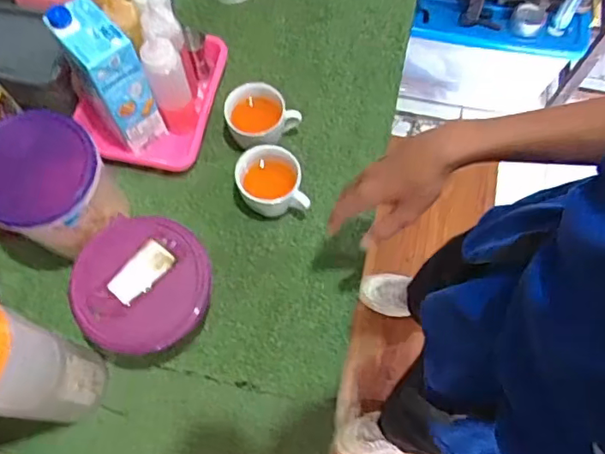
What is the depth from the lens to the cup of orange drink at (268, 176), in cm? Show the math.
Opposite edges: (259, 145), (279, 216)
True span across the line of sight ≈ 9.8 cm
Span in pixels = sqrt((279 - 259)^2 + (216 - 145)^2) = 74 px
Focal length ≈ 550 px
Distance = focal length * true span / span in pixels = 550 * 9.8 / 74 = 72.8 cm
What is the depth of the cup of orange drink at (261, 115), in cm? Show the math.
Opposite edges: (232, 90), (277, 142)
True span across the line of sight ≈ 9.6 cm
Span in pixels = sqrt((277 - 232)^2 + (142 - 90)^2) = 69 px
Distance = focal length * true span / span in pixels = 550 * 9.6 / 69 = 76.5 cm
